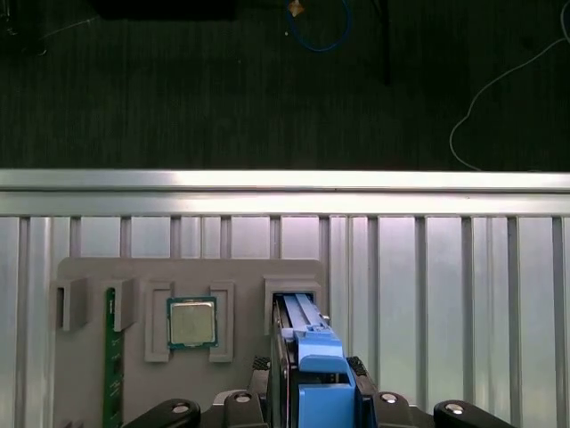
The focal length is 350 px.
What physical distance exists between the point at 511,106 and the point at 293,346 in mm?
1299

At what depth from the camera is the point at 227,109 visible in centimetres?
106.9

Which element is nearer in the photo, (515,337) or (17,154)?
(515,337)

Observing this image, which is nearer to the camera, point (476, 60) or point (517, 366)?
point (517, 366)

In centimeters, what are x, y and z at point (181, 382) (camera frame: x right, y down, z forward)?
(-8.0, 12.5, 26.8)

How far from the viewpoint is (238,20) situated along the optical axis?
1081 mm

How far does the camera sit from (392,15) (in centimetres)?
111.3

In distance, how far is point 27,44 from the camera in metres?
1.047

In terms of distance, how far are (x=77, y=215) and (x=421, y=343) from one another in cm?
29.5

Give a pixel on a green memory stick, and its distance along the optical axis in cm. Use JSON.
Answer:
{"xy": [110, 356], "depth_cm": 24.7}

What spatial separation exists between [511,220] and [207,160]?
89.1cm

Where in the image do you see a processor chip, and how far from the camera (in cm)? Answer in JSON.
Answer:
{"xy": [192, 322], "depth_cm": 25.7}

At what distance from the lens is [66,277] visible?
0.865ft

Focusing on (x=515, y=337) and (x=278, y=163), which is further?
(x=278, y=163)

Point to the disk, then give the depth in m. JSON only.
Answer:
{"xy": [303, 316], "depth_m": 0.181}

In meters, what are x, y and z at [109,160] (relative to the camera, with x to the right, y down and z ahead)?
(-0.526, -0.173, 1.047)

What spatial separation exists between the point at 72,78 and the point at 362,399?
1.245 meters

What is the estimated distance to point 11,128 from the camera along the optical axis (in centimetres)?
104.1

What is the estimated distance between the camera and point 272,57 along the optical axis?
1084mm

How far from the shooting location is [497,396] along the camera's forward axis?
0.287 meters
